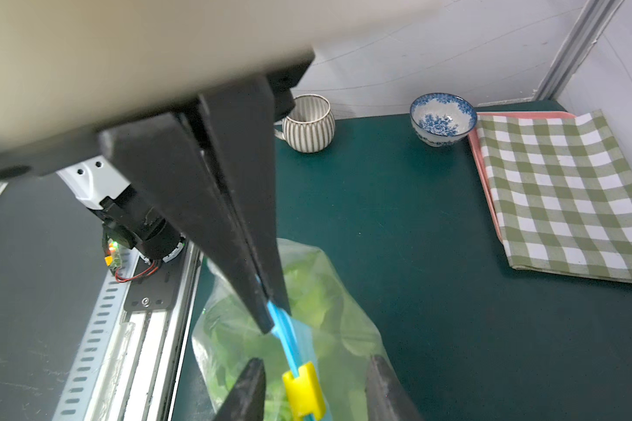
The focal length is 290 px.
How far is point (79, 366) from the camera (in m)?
0.391
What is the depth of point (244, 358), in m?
0.178
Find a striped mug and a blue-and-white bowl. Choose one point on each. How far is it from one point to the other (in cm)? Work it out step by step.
Striped mug: at (307, 133), depth: about 55.5 cm
Blue-and-white bowl: at (443, 117), depth: about 59.0 cm
Difference in the image plane: about 27.6 cm
Depth difference = 59.0 - 55.5 = 3.5 cm
Straight-line distance = sqrt(difference in the image plane^2 + depth difference^2) = sqrt(27.6^2 + 3.5^2) = 27.8 cm
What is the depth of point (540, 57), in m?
0.603
